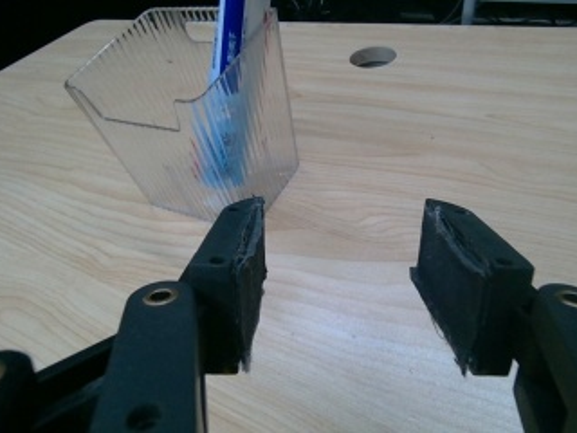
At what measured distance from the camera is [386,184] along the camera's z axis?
0.278m

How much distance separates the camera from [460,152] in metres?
0.286

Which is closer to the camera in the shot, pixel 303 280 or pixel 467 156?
pixel 303 280

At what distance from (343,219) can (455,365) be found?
0.375 ft

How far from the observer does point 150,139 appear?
0.240 m

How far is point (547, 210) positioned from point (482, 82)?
0.162 meters

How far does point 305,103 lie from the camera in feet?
1.231

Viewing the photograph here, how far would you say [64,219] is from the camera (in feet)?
1.069

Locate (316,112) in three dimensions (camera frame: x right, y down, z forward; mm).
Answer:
(26, -96, 362)

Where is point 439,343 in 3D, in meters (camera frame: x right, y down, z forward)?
(0.076, 0.064, 0.194)

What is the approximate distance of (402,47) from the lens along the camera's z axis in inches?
16.47

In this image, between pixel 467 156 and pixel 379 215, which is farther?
pixel 467 156

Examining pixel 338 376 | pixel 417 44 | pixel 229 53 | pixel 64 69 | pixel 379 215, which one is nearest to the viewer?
pixel 338 376

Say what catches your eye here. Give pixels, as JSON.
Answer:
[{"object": "clear ribbed plastic holder", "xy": [192, 118]}]

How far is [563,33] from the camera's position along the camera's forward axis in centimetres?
37.6

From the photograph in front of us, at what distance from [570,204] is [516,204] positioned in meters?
0.031

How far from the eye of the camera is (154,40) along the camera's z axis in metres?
0.287

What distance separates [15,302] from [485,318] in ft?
0.993
